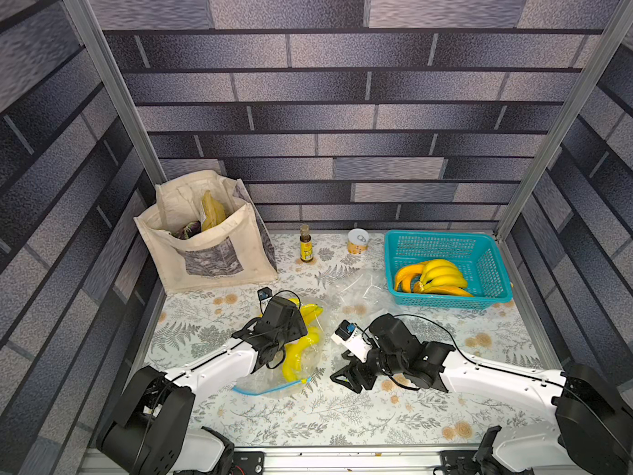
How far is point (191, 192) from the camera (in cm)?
102.8
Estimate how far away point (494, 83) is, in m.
0.878
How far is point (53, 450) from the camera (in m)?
0.680
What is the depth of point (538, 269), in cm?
106.2
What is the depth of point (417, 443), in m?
0.794
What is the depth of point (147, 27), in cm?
77.1
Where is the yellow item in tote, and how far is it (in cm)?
(214, 212), 95.9 cm
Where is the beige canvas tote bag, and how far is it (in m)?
(238, 249), 0.938 m
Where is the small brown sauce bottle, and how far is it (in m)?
(307, 247), 1.092 m
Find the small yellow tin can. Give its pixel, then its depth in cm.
(357, 240), 114.2 cm
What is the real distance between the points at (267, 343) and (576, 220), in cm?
87.1
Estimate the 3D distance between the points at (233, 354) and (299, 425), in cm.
34.8
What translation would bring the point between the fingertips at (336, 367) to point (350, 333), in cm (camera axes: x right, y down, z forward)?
2.8, -10.1, -8.7
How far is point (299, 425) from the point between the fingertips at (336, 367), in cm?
17.5
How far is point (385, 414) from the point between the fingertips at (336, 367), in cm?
18.2
